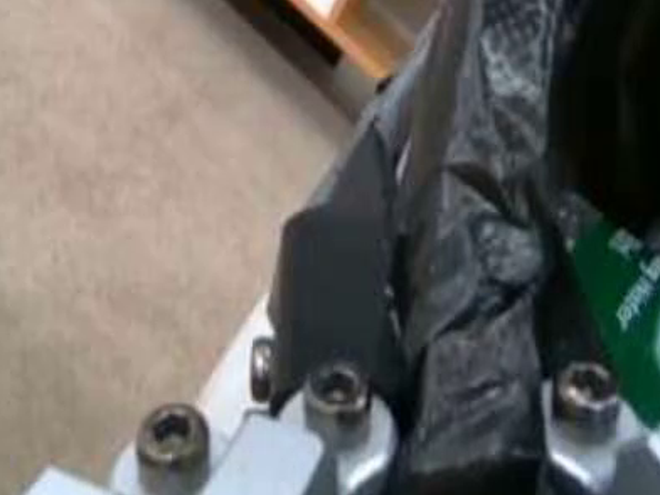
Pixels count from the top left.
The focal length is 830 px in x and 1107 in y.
Tell me whether the spot at x=271, y=21 is closer to the camera than the spot at x=118, y=53.
(A) Yes
(B) No
B
I'm wondering how far the spot at x=271, y=21 is from the spot at x=180, y=310.
(A) 1.76 meters
(B) 0.90 meters
(C) 0.23 meters
(D) 0.46 meters
B
How far apart are the spot at x=310, y=98 and the spot at x=142, y=342 in real space, point to point?
(A) 0.51 meters
(B) 0.81 meters
(C) 0.33 meters
(D) 1.27 meters
B
Work out which of the spot at x=180, y=310 and the spot at x=248, y=46 is closer to the camera.
(A) the spot at x=248, y=46
(B) the spot at x=180, y=310
B
Distance from camera to the spot at x=142, y=342: does it exceed 0.65 meters?
(A) Yes
(B) No
A
Can you tell how far the spot at x=310, y=98 is from the camera?
(A) 1.66 meters
(B) 4.32 meters
(C) 2.68 meters
A
How distant is the spot at x=248, y=46 from the spot at x=118, y=53?
(A) 0.23 meters
(B) 0.37 meters
(C) 0.14 meters
B
What's the depth to the spot at x=202, y=54?
(A) 4.98 meters
(B) 9.12 meters
(C) 2.72 meters
(D) 1.49 meters
D
